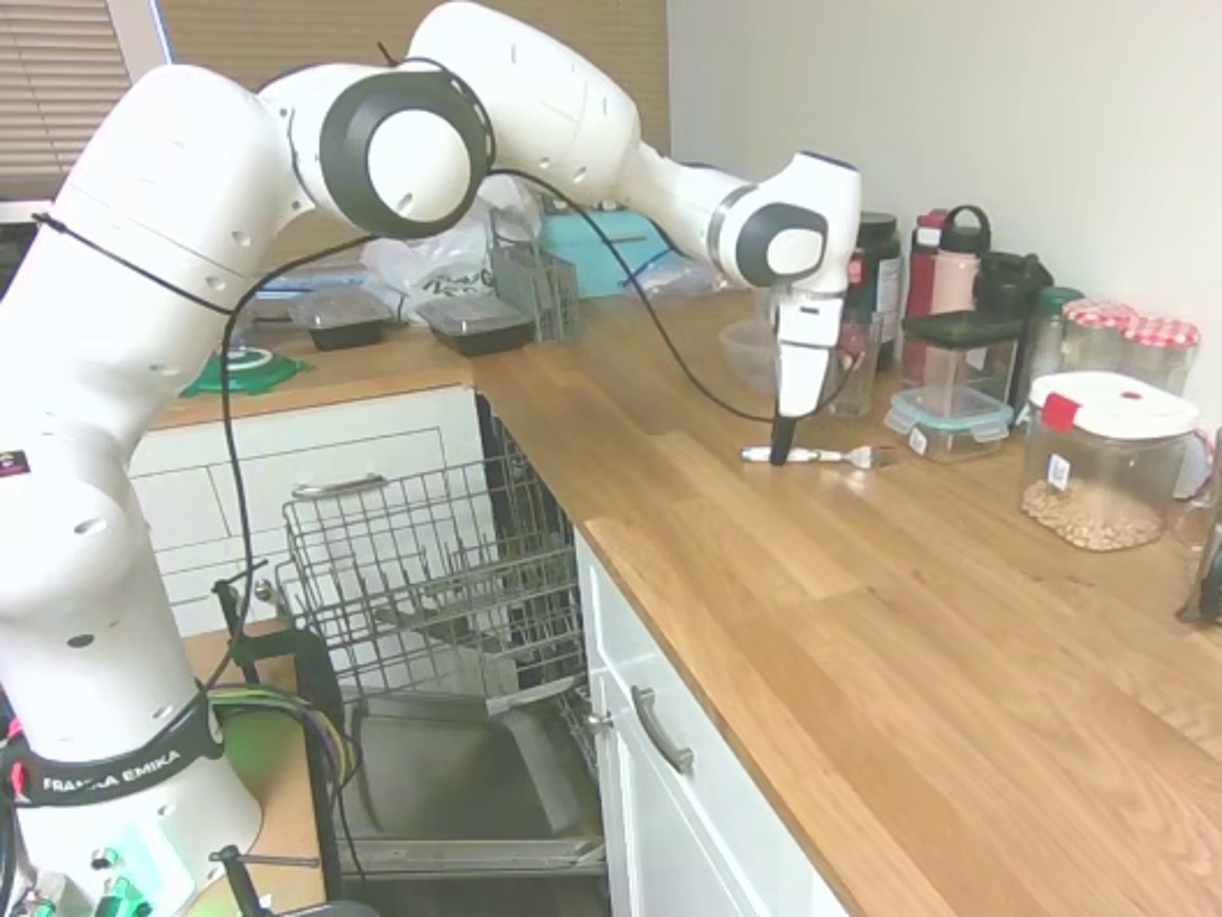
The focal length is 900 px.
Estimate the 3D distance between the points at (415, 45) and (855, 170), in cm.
44.3
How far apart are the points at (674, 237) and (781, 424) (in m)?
0.24
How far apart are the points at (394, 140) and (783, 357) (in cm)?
47.0
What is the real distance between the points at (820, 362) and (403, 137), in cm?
49.1
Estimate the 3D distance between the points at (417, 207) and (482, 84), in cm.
12.1
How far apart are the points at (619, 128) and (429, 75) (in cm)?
16.6
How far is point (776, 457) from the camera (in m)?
1.09
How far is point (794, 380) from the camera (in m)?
0.96
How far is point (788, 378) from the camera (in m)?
0.96
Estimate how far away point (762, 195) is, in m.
0.88
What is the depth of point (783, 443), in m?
1.08
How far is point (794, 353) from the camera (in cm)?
95.5
